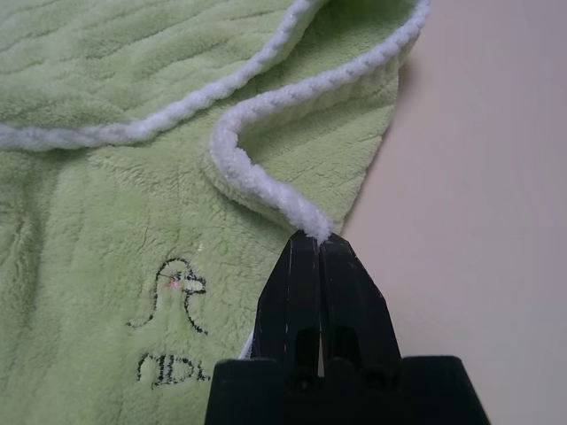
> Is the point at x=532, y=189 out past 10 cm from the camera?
yes
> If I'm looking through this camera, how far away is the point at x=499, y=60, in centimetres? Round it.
From the lens, the point at x=499, y=60 is about 22 cm away.
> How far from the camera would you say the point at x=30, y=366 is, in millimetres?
The distance between the lens and the point at x=30, y=366 is 109 mm.
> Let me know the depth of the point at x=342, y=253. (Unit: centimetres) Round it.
The estimated depth of the point at x=342, y=253 from the camera is 10 cm.
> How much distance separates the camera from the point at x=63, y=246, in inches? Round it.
The distance from the camera to the point at x=63, y=246 is 5 in.
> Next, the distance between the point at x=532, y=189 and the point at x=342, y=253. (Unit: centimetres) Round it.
The direct distance between the point at x=532, y=189 and the point at x=342, y=253 works out to 14 cm.
